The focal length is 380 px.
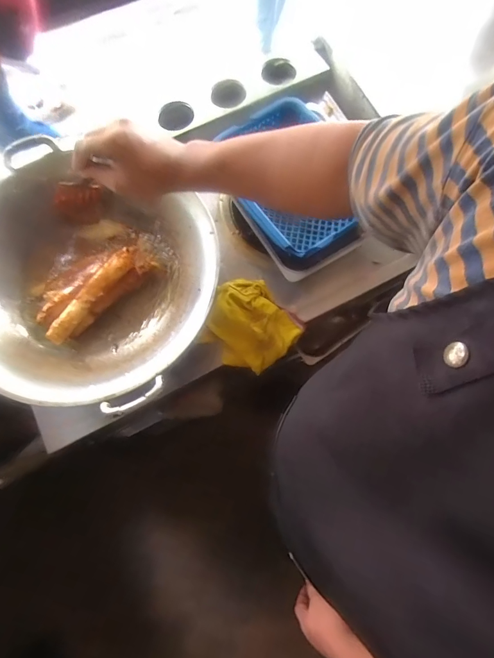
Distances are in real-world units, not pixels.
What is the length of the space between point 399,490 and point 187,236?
57.1 centimetres

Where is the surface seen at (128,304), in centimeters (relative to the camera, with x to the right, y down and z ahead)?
(-23.6, -4.8, 76.3)

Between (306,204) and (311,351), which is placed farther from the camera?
(311,351)

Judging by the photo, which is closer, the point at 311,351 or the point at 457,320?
the point at 457,320

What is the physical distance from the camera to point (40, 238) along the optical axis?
2.290ft

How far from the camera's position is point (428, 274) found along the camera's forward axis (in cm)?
25.7

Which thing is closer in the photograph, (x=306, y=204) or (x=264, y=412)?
(x=306, y=204)

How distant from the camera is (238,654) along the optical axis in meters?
1.27

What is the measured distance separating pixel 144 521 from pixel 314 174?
5.022 feet

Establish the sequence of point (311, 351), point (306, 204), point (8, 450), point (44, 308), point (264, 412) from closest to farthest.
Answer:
point (306, 204)
point (44, 308)
point (8, 450)
point (311, 351)
point (264, 412)

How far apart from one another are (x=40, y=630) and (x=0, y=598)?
6.81 inches

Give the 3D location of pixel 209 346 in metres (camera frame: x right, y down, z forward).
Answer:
(-0.072, 0.034, 0.739)

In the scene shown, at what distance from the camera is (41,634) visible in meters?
1.17

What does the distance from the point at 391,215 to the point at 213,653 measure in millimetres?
1499

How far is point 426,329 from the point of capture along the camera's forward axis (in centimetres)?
23.7

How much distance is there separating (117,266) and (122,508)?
121.1 centimetres

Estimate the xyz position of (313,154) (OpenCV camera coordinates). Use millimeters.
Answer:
(75, -196, 430)

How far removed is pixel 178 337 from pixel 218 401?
0.45 meters

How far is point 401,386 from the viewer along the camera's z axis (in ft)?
0.81

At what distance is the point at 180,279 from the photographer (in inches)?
28.34

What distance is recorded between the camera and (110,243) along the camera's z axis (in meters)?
0.74

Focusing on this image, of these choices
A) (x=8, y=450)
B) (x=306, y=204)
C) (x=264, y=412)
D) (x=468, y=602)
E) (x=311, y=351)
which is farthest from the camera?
(x=264, y=412)

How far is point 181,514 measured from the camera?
1.59 metres
